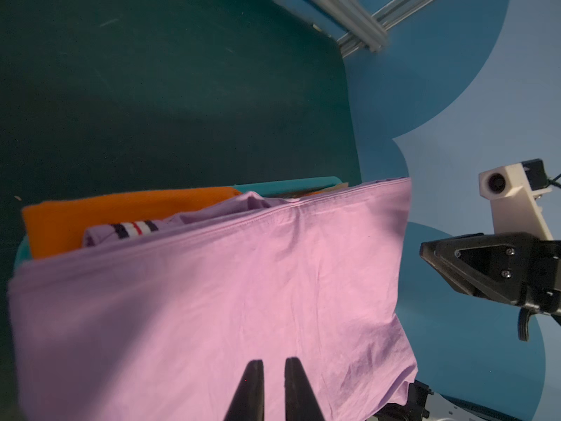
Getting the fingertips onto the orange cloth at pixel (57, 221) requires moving eleven centimetres to the left, three centimetres up and four centimetres forward.
